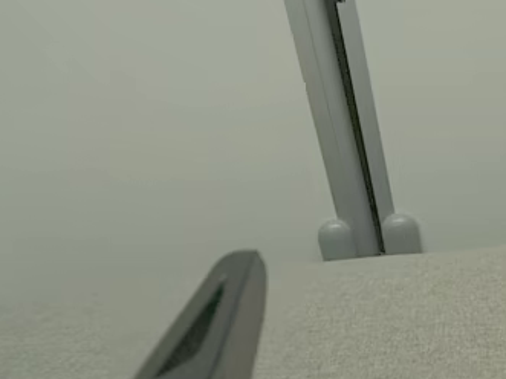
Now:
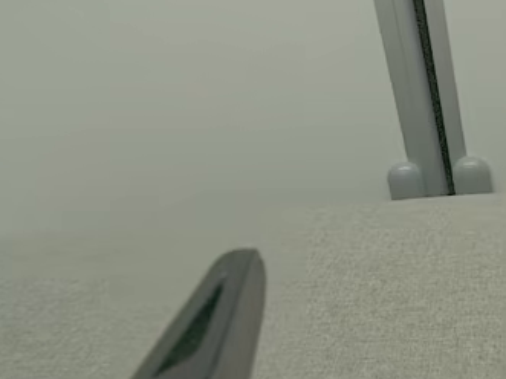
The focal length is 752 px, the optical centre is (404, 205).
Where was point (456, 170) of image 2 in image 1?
[385, 227]
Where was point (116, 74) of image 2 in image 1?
[43, 136]
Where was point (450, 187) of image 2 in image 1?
[379, 245]
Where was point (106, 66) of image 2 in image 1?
[32, 128]
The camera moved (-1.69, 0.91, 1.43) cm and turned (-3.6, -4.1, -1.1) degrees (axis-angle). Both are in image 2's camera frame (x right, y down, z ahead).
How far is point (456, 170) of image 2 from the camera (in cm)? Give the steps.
Same point in image 1: (385, 227)
Lens distortion: small
Without the rotation = (385, 227) rotated by (3.6, 4.1, 1.1) degrees = (439, 180)
Shift in x = 439 - 456 = -17 px
Pixels from centre = 439 - 404 = 35 px
Depth = (focal length * move right - pixels from centre * move ahead) / shift = (752 * (-1.69) - 35 * 1.43) / (-17) = (-1270.88 - 50.05) / (-17) = -1320.93 / (-17) = 77.7 cm
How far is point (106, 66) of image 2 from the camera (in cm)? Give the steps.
Same point in image 1: (32, 128)
Lens distortion: small
Without the rotation = (32, 128) rotated by (3.6, 4.1, 1.1) degrees = (96, 77)
Shift in y = 77 - 66 = 11 px
Pixels from centre = 77 - 205 = -128 px
Depth = (focal length * move down - pixels from centre * move ahead) / shift = (752 * 0.91 - (-128) * 1.43) / 11 = (684.32 - (-183.04)) / 11 = 867.36 / 11 = 78.9 cm
